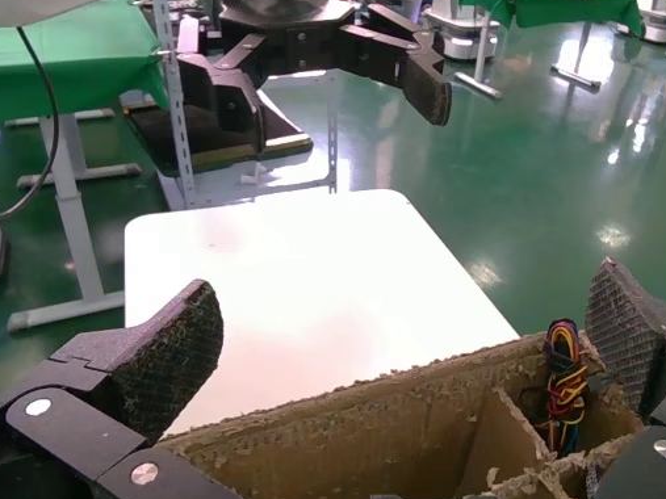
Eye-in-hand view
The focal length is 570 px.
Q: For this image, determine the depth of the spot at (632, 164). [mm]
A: ~2946 mm
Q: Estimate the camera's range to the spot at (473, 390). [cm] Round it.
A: ~47 cm
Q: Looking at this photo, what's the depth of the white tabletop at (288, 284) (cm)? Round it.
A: ~96 cm
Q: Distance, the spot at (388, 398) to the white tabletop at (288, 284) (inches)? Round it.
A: ~21 in
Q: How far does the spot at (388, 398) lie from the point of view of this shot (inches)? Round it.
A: ~17 in
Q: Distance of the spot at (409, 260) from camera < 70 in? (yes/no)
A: yes
